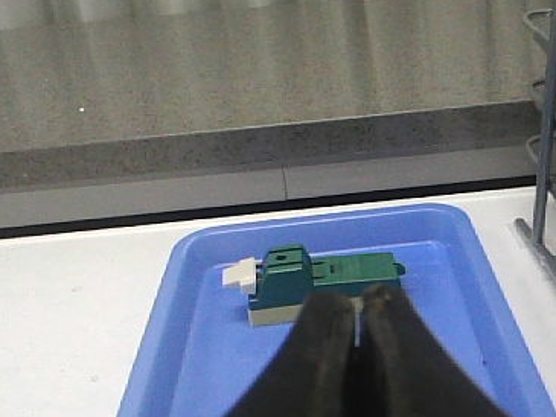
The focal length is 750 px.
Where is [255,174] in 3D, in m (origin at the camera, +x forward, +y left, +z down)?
(0.760, 0.023, -0.035)

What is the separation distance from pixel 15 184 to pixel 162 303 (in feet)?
0.88

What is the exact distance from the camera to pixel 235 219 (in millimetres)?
764

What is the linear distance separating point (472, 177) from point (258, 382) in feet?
2.27

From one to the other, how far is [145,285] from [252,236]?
0.331 feet

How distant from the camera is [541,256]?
0.60 meters

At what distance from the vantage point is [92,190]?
2.540 feet

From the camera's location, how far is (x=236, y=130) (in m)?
0.73

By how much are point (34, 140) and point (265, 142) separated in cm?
23.1

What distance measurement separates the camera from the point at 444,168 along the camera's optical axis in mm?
747

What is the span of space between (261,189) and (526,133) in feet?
0.90

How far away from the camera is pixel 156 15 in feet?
4.28

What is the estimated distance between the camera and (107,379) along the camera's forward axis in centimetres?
56.5

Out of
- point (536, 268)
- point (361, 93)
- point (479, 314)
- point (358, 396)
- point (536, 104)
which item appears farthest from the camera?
point (361, 93)

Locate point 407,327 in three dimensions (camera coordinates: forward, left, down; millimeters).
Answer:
(102, -18, 16)

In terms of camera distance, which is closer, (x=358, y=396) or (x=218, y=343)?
(x=358, y=396)

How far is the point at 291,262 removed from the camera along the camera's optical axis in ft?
1.89

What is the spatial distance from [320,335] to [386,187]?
66.9 cm

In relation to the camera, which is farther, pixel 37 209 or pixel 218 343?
pixel 37 209

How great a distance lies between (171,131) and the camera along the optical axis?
0.75 metres

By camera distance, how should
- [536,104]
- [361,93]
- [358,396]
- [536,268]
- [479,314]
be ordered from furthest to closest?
[361,93]
[536,104]
[536,268]
[479,314]
[358,396]

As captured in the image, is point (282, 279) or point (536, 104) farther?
point (536, 104)

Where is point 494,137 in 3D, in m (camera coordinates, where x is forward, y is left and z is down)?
(0.725, -0.215, -0.070)
